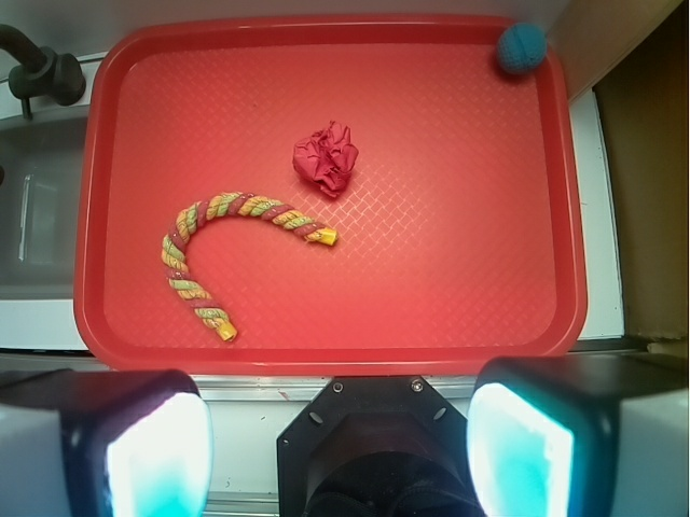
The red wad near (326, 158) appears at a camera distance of 26.6 cm.
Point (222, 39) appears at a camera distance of 31.0 cm.
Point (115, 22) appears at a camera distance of 30.2 cm.
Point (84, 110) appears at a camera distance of 32.1 cm.
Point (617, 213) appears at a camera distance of 29.2 cm.
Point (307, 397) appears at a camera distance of 28.6 cm.
